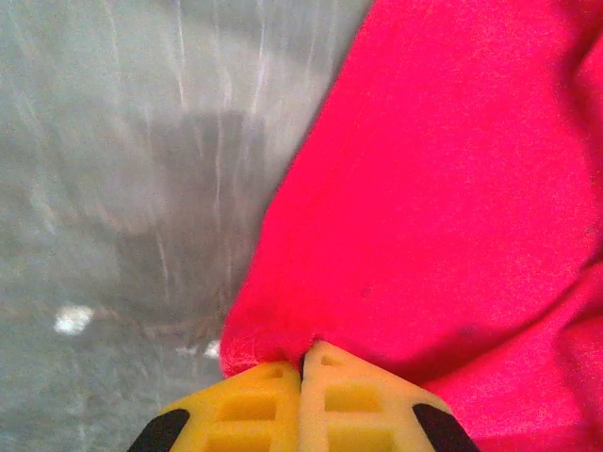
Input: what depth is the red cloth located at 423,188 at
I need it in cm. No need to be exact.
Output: Approximately 11 cm.
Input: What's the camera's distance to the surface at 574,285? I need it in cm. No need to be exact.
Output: Around 13 cm.
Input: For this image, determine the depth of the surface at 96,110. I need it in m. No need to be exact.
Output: I'd estimate 0.09 m.
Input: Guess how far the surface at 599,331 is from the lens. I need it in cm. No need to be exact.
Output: It's roughly 12 cm from the lens.
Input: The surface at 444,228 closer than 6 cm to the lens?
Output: nope
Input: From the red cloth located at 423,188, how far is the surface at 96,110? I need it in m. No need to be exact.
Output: That's roughly 0.09 m.
